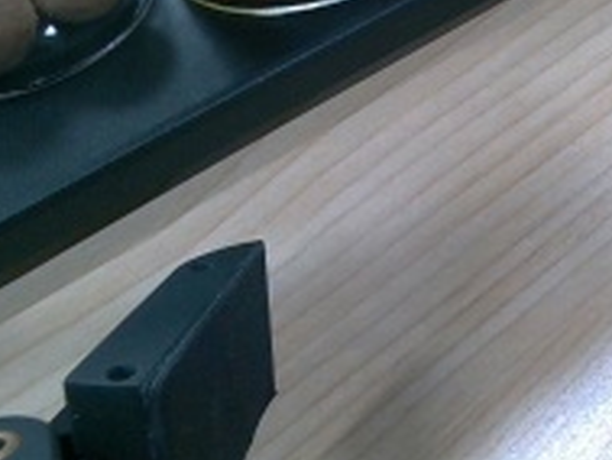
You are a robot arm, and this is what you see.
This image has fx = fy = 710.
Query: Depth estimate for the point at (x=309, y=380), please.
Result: 12.6 centimeters.
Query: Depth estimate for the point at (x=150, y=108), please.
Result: 15.8 centimeters.
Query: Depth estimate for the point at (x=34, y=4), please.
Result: 15.9 centimeters.
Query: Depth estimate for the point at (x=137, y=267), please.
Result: 15.1 centimeters.
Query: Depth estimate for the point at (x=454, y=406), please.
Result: 11.6 centimeters.
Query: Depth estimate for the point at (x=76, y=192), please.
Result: 14.8 centimeters.
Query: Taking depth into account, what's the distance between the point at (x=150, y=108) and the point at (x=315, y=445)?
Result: 8.0 centimeters.
